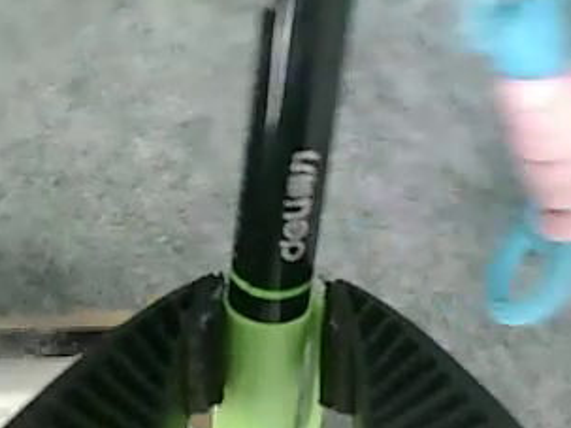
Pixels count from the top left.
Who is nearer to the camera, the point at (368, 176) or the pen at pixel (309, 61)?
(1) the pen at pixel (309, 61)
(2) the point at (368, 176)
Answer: 1
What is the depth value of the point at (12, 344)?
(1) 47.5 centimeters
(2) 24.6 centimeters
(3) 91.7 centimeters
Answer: 2
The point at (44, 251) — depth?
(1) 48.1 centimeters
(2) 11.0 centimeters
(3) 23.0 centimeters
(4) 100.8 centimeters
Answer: 3
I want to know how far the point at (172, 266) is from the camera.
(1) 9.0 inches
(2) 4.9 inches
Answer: 1
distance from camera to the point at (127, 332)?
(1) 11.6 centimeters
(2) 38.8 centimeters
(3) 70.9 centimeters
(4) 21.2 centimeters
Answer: 1
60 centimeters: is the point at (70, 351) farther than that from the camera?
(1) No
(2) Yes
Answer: 1
